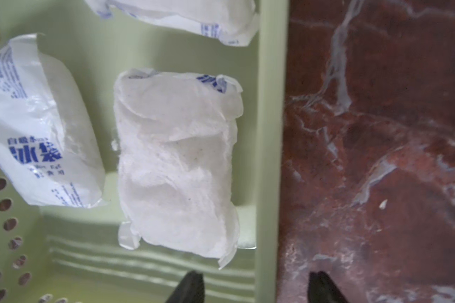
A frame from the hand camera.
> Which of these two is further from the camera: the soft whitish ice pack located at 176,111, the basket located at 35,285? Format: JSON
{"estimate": "basket"}
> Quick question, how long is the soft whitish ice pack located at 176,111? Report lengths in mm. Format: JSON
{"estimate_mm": 88}
